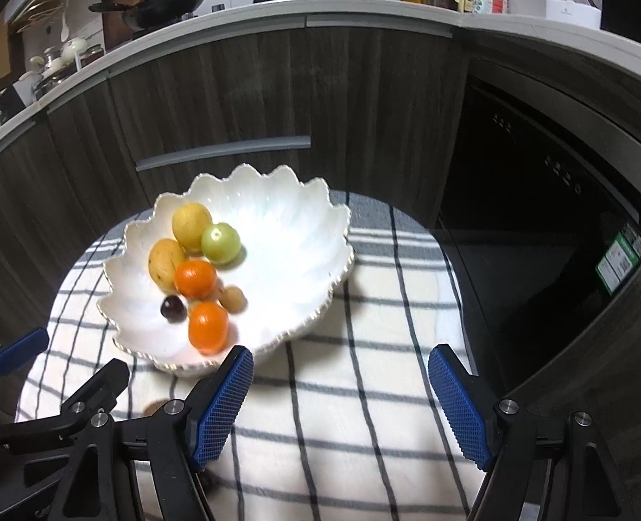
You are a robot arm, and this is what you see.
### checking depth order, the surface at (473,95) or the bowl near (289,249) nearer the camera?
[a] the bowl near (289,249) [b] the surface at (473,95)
a

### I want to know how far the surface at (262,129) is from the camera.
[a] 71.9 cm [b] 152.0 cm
a

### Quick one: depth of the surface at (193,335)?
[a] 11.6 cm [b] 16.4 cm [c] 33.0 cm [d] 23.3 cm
d

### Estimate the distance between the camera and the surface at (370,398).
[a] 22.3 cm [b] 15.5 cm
a

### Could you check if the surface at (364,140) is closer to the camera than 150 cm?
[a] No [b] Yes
b

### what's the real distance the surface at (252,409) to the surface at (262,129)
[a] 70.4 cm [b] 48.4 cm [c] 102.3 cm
a

